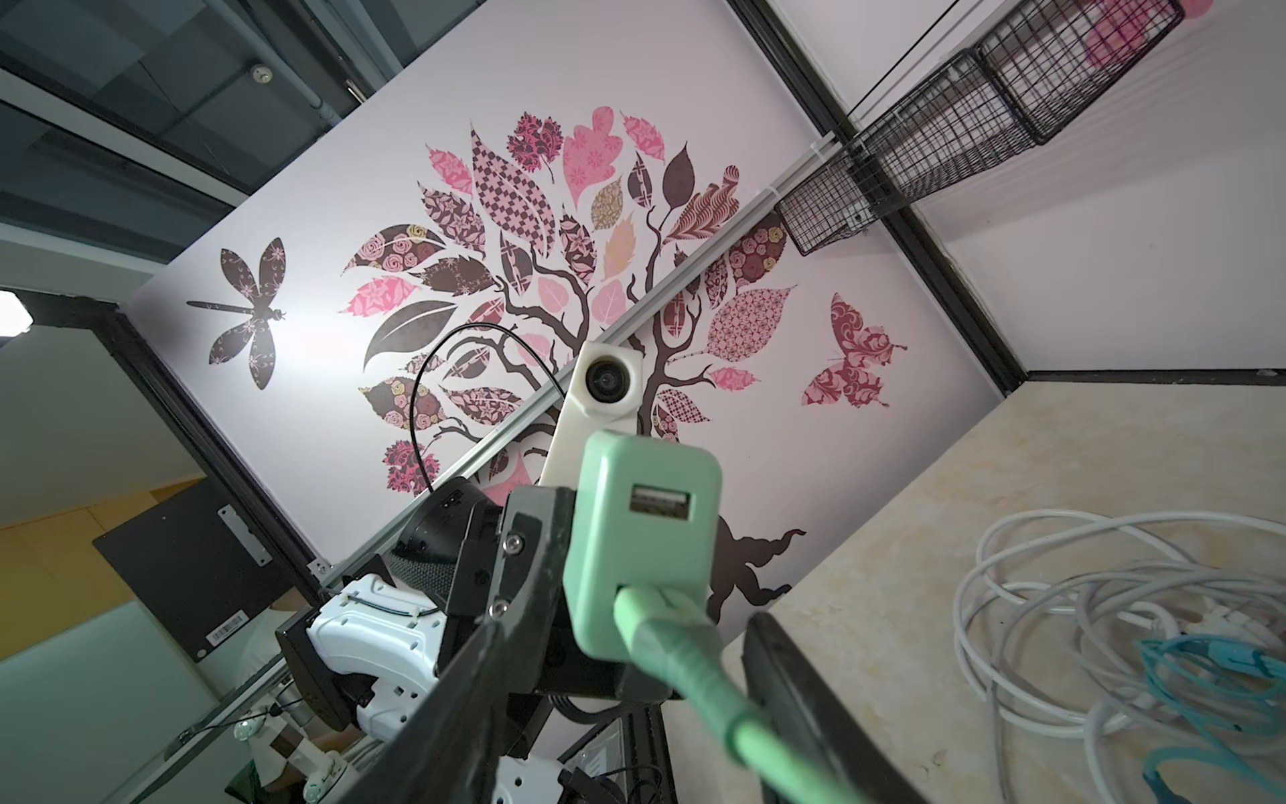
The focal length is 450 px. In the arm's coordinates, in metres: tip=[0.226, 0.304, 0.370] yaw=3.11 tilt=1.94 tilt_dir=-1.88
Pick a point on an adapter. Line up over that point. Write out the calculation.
Adapter: at (644, 530)
Going straight down, the gripper lands at: (619, 639)
Error right in the picture: about 0.017 m
Error up in the picture: about -0.009 m (as if seen from straight overhead; perspective puts the point's pixel above the landing spot)
Picture right, in the arm's axes = (cos(yaw), sin(yaw)) = (cos(3.11), sin(3.11)) = (-1.000, 0.032)
Picture up, in the arm's axes = (-sin(yaw), cos(yaw)) = (-0.032, -1.000)
Move = error right * picture right + error up * picture up = 0.017 * (-1.000, 0.032) + (-0.009) * (-0.032, -1.000) = (-0.017, 0.010) m
Target = tip + move = (0.226, 0.304) + (-0.017, 0.010) = (0.209, 0.314) m
Length of the move = sqrt((-0.017)^2 + 0.010^2) = 0.01972 m
Lined up to begin with (within 0.02 m)? 0.01972 < 0.02, so yes
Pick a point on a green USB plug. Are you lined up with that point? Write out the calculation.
Green USB plug: at (662, 627)
Going straight down, the gripper lands at: (619, 639)
Error right in the picture: about 0.014 m
Error up in the picture: about -0.027 m (as if seen from straight overhead; perspective puts the point's pixel above the landing spot)
Picture right, in the arm's axes = (cos(yaw), sin(yaw)) = (cos(3.11), sin(3.11)) = (-1.000, 0.032)
Picture up, in the arm's axes = (-sin(yaw), cos(yaw)) = (-0.032, -1.000)
Move = error right * picture right + error up * picture up = 0.014 * (-1.000, 0.032) + (-0.027) * (-0.032, -1.000) = (-0.013, 0.027) m
Target = tip + move = (0.226, 0.304) + (-0.013, 0.027) = (0.213, 0.331) m
Length of the move = sqrt((-0.013)^2 + 0.027^2) = 0.030 m
Lined up (within 0.02 m)? 0.030 >= 0.02, so no
